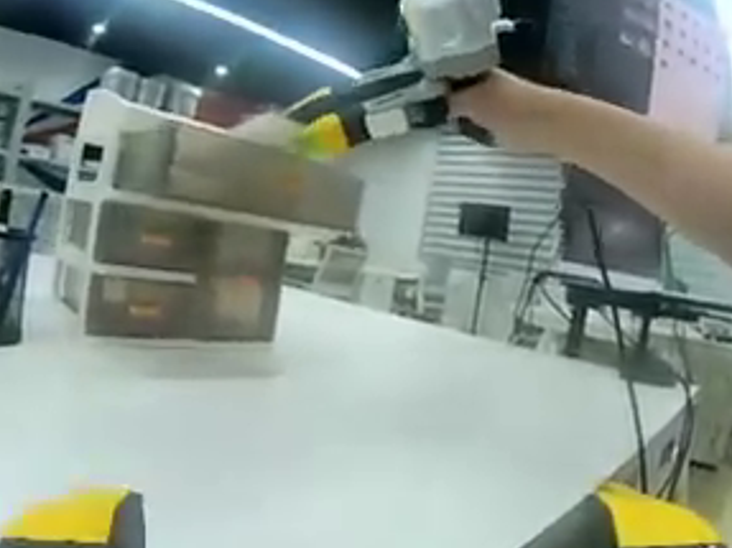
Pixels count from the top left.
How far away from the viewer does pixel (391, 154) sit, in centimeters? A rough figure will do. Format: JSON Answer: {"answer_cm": 608}
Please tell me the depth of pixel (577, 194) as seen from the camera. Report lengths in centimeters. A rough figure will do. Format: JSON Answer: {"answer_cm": 104}
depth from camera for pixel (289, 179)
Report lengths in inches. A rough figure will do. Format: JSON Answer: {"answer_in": 19}
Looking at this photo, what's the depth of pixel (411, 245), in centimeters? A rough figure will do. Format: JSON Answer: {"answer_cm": 584}
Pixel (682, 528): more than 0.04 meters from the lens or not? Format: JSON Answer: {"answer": true}
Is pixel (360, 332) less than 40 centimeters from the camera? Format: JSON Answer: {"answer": false}
